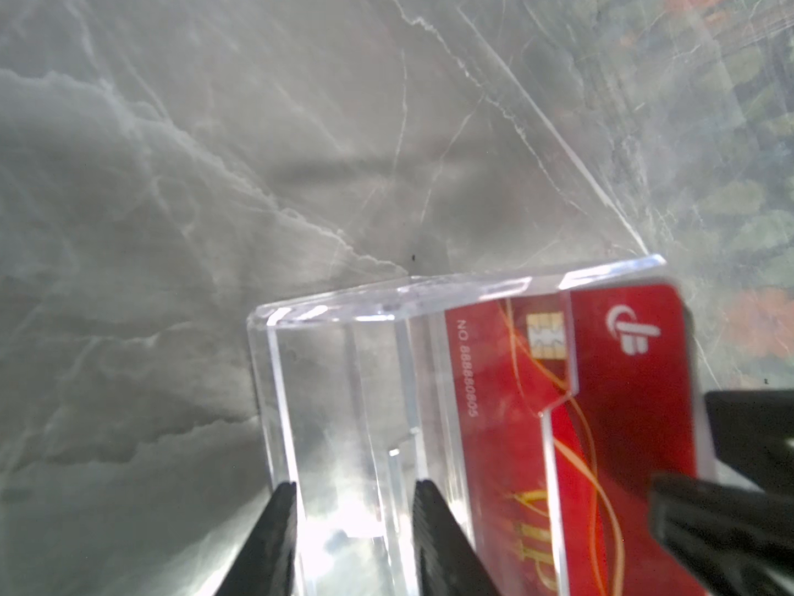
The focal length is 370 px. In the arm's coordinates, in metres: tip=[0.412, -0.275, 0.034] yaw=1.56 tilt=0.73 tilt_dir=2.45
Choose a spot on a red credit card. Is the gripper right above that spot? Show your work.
Red credit card: at (596, 342)
Spot straight below the gripper: (318, 470)
Offset right in the image ≈ 0.046 m
Offset up in the image ≈ 0.038 m
Image right, in the arm's axes = (cos(yaw), sin(yaw)) = (cos(1.56), sin(1.56)) = (0.011, 1.000)
Image up, in the arm's axes = (-sin(yaw), cos(yaw)) = (-1.000, 0.011)
Move = offset right · image right + offset up · image up = 0.046 · (0.011, 1.000) + 0.038 · (-1.000, 0.011) = (-0.037, 0.046) m
Target = tip + move = (0.412, -0.275) + (-0.037, 0.046) = (0.375, -0.229) m
Distance to move = √((-0.037)² + 0.046²) = 0.059 m
Lined up (within 0.02 m)? 0.059 ≥ 0.02, so no
